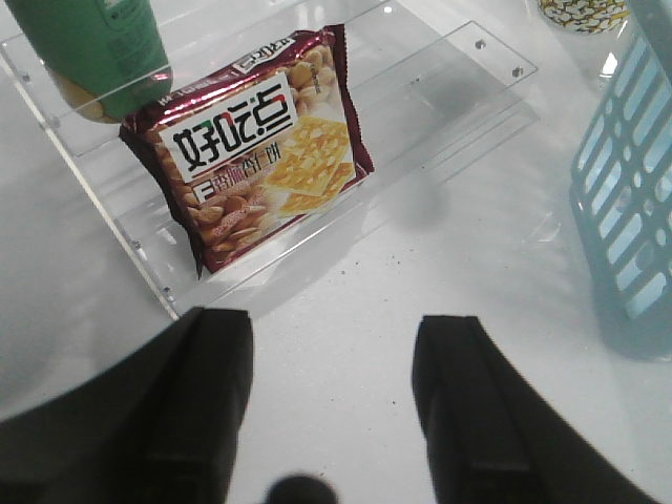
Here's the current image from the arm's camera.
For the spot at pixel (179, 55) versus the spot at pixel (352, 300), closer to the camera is the spot at pixel (352, 300).
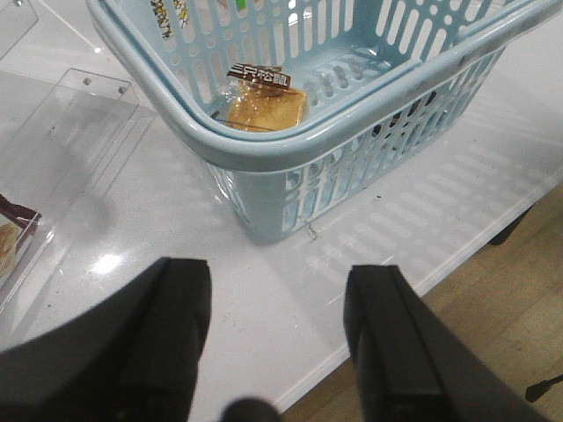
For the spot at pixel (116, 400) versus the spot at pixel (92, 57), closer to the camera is the spot at pixel (116, 400).
